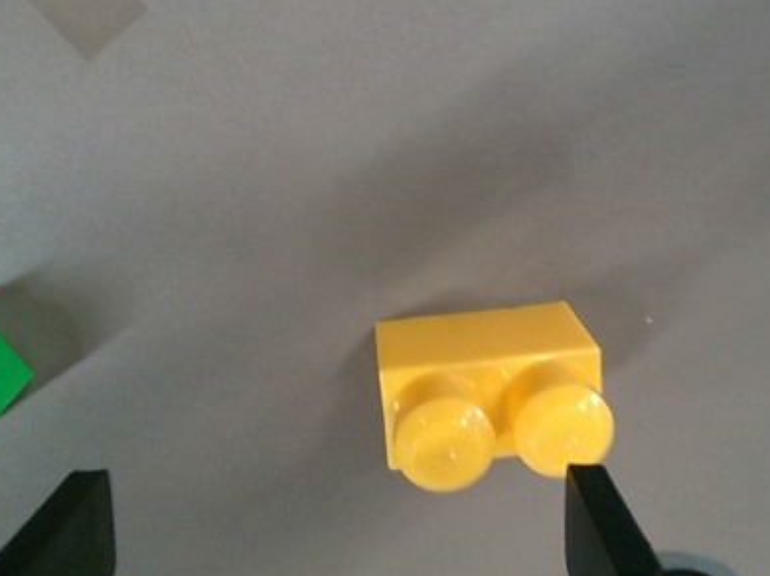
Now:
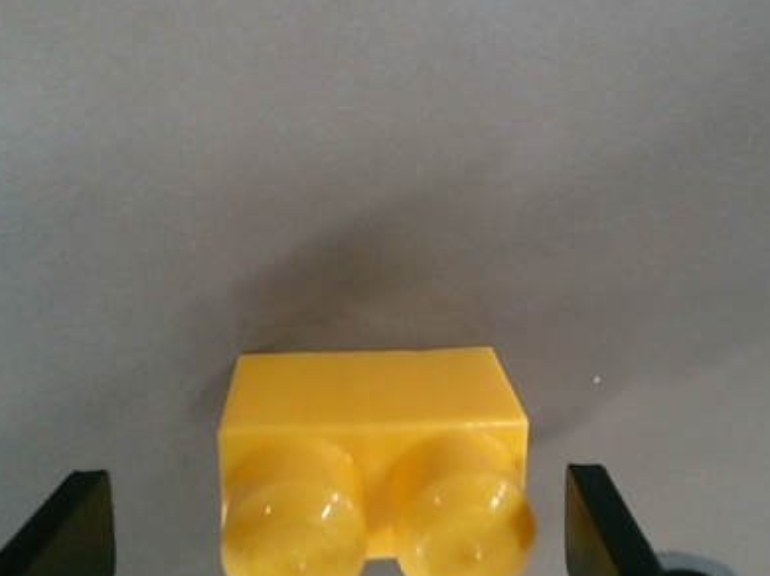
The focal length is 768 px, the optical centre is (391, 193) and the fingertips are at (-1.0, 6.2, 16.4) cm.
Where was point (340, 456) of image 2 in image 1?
[466, 383]
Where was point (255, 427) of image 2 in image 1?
[402, 368]
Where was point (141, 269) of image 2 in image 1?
[298, 263]
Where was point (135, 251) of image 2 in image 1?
[292, 250]
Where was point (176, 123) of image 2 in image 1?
[313, 150]
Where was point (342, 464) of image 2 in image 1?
[469, 388]
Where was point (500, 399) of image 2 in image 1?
[577, 336]
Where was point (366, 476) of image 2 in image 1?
[486, 395]
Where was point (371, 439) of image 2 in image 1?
[487, 370]
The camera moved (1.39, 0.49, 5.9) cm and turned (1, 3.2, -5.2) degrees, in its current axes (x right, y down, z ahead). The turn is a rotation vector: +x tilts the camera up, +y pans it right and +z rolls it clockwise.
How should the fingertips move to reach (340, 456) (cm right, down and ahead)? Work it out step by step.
Match in image 1: (466, 383)
Lens distortion: small
With the camera's turn undone = (466, 383) rotated by (-1, -3.2, 5.2) degrees = (405, 401)
Disparity in x = 405 − 340 = 65 px
Pixels from centre = 405 − 391 = 14 px
Depth = (focal length × move right − pixels from centre × move ahead) ÷ disparity = (768 × 1.39 − 14 × 5.9) ÷ 65 = (1067.52 − 82.6) ÷ 65 = 984.92 ÷ 65 = 15.2 cm
Right of the camera = (x − centre x) × depth ÷ focal length = (340 − 391) × 15.2 ÷ 768 = -1.0 cm
Down from the camera = (y − centre y) × depth ÷ focal length = (456 − 193) × 15.2 ÷ 768 = 5.2 cm
Offset = (right, down, depth) − fingertips = (-1.0, 5.2, 15.2) − (-1.0, 6.2, 16.4) = (0.0, -1.0, -1.2) cm
Would the fingertips close on that exact spot? maybe
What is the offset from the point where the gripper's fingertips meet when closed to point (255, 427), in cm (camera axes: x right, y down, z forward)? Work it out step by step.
Match in image 1: (402, 368)
Lens distortion: small
With the camera's turn undone = (402, 368) rotated by (-1, -3.2, 5.2) degrees = (342, 381)
Disparity in x = 342 − 255 = 87 px
Pixels from centre = 342 − 391 = -49 px
Depth = (focal length × move right − pixels from centre × move ahead) ÷ disparity = (768 × 1.39 − (-49) × 5.9) ÷ 87 = (1067.52 − (-289.1)) ÷ 87 = 1356.62 ÷ 87 = 15.6 cm
Right of the camera = (x − centre x) × depth ÷ focal length = (255 − 391) × 15.6 ÷ 768 = -2.8 cm
Down from the camera = (y − centre y) × depth ÷ focal length = (427 − 193) × 15.6 ÷ 768 = 4.8 cm
Offset = (right, down, depth) − fingertips = (-2.8, 4.8, 15.6) − (-1.0, 6.2, 16.4) = (-1.8, -1.4, -0.8) cm
Would the fingertips close on that exact spot? maybe
